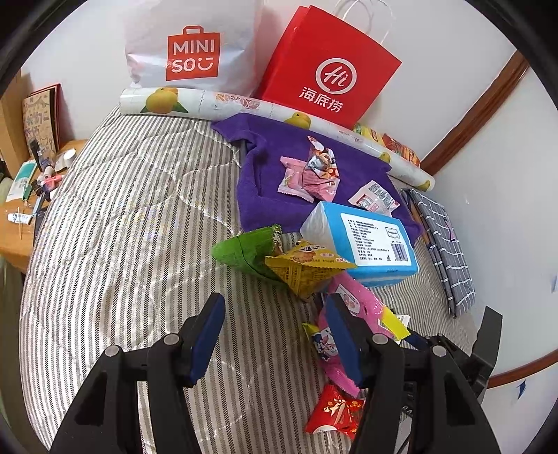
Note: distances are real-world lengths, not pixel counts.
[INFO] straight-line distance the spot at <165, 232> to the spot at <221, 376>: 0.15 metres
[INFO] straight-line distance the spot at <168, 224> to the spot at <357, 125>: 0.50 metres
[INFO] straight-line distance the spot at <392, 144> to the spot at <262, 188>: 0.52 metres
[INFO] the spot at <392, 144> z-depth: 0.54 metres
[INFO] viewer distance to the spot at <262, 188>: 0.28 metres
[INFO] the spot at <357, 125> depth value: 0.46 metres
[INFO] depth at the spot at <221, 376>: 0.15 metres
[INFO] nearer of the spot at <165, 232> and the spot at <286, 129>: the spot at <165, 232>
